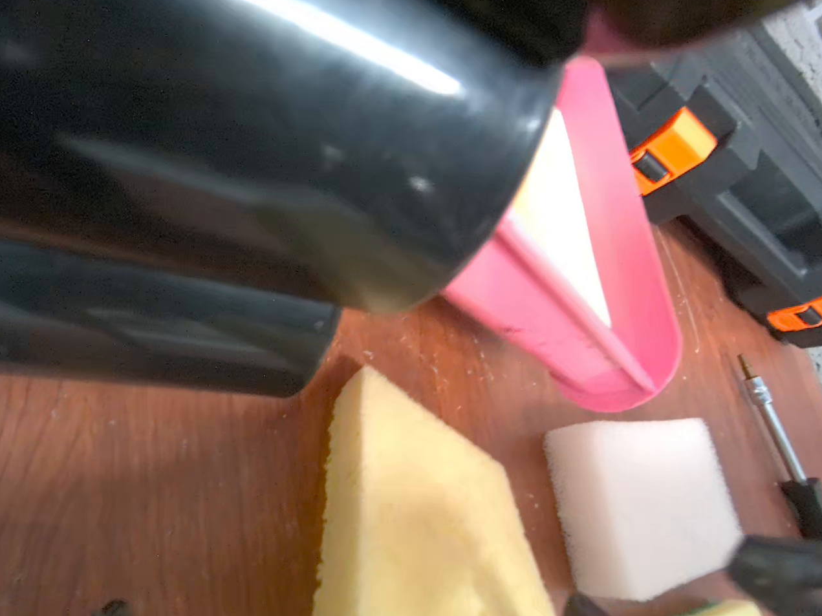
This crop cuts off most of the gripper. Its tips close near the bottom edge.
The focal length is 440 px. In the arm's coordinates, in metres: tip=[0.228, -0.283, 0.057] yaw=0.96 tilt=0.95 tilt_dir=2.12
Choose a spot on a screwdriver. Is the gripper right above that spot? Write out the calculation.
Screwdriver: pixel (802, 491)
Going straight down, the gripper lands at: (278, 593)
Gap right in the image ≈ 0.393 m
Gap up in the image ≈ 0.047 m
Image right, in the arm's axes = (cos(yaw), sin(yaw)) = (cos(0.96), sin(0.96)) = (0.574, 0.819)
Image up, in the arm's axes = (-sin(yaw), cos(yaw)) = (-0.819, 0.574)
Move = gap right * image right + gap up * image up = 0.393 * (0.574, 0.819) + 0.047 * (-0.819, 0.574) = (0.187, 0.349) m
Target = tip + move = (0.228, -0.283) + (0.187, 0.349) = (0.415, 0.066) m
Length of the move = sqrt(0.187^2 + 0.349^2) = 0.396 m
Lined up (within 0.02 m)? 0.396 >= 0.02, so no
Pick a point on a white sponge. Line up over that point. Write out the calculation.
White sponge: pixel (647, 512)
Going straight down, the gripper lands at: (278, 593)
Gap right in the image ≈ 0.162 m
Gap up in the image ≈ 0.025 m
Image right, in the arm's axes = (cos(yaw), sin(yaw)) = (cos(0.96), sin(0.96)) = (0.574, 0.819)
Image up, in the arm's axes = (-sin(yaw), cos(yaw)) = (-0.819, 0.574)
Move = gap right * image right + gap up * image up = 0.162 * (0.574, 0.819) + 0.025 * (-0.819, 0.574) = (0.073, 0.147) m
Target = tip + move = (0.228, -0.283) + (0.073, 0.147) = (0.301, -0.136) m
Length of the move = sqrt(0.073^2 + 0.147^2) = 0.164 m
Lined up before the move (within 0.02 m)? 0.164 >= 0.02, so no
